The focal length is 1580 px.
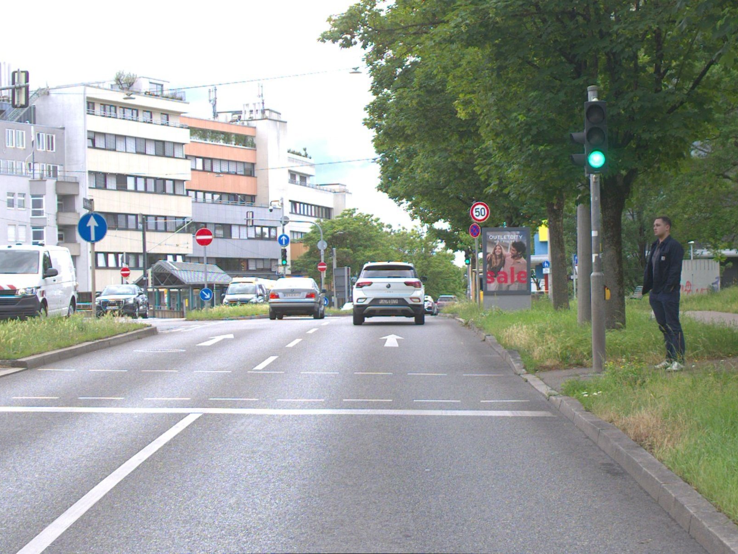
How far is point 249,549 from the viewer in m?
8.17

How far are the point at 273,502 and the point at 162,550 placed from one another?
5.56 ft

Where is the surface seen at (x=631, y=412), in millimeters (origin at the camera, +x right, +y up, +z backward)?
(2249, -1146, -13553)

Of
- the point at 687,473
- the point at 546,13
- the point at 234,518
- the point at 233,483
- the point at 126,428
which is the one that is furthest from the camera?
the point at 546,13

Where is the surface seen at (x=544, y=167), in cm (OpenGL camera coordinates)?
(261, 162, -2350)

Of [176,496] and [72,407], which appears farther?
[72,407]

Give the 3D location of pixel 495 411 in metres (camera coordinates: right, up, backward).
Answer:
(1.23, -1.30, -15.42)

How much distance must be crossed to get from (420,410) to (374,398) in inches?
58.2

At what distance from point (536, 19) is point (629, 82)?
2053mm

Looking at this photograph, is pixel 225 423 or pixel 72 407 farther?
pixel 72 407

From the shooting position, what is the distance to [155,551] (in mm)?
8019

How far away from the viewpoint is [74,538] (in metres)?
8.39

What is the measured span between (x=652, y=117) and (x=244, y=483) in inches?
532

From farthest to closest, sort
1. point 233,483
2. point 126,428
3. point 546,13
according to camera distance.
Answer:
1. point 546,13
2. point 126,428
3. point 233,483

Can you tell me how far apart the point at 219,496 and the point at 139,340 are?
18710 millimetres

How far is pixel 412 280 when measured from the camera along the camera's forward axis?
37902 millimetres

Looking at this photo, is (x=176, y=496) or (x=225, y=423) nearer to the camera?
(x=176, y=496)

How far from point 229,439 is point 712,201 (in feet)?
141

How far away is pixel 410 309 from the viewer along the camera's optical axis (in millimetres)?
37889

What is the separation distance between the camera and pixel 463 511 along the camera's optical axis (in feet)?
30.5

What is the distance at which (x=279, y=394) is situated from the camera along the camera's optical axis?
1713cm

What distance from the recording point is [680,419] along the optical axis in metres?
12.1

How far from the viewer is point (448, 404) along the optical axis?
633 inches
